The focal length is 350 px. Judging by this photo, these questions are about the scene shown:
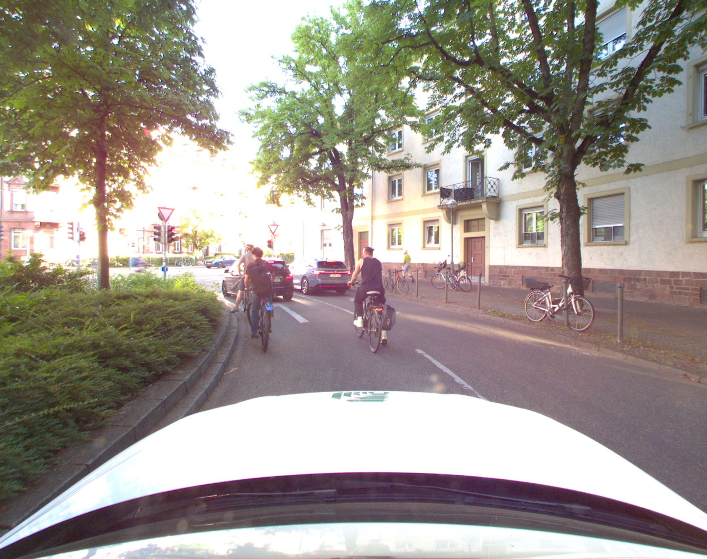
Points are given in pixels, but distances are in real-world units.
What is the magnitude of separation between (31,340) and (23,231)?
43317 mm

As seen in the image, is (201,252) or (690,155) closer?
(690,155)

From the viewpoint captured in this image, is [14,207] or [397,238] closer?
[397,238]

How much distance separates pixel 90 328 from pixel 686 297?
1311cm

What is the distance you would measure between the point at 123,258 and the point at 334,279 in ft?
117

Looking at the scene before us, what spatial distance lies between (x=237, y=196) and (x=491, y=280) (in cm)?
5567

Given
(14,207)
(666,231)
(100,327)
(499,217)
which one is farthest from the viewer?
(14,207)

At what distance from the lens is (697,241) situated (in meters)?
9.21

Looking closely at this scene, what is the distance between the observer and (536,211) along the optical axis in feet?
47.1

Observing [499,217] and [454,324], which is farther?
[499,217]

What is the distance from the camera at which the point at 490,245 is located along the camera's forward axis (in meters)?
16.4

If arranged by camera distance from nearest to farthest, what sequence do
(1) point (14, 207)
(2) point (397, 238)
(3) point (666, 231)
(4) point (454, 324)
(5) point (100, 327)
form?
1. (5) point (100, 327)
2. (4) point (454, 324)
3. (3) point (666, 231)
4. (2) point (397, 238)
5. (1) point (14, 207)

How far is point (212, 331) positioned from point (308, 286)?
8.92m

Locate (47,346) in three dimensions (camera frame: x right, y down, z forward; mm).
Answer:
(-2661, 569, 3148)

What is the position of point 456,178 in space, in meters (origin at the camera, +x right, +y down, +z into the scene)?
(5.39, -5.21, 18.06)

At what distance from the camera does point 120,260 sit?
1538 inches

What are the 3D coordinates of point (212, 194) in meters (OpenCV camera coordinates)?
(-22.78, -13.77, 56.92)

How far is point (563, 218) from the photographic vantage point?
909 centimetres

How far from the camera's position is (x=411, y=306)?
11.3m

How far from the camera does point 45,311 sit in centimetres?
498

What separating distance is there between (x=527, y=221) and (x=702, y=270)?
6.39m

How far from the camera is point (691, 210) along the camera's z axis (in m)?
9.34

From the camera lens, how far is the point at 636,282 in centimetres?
1078
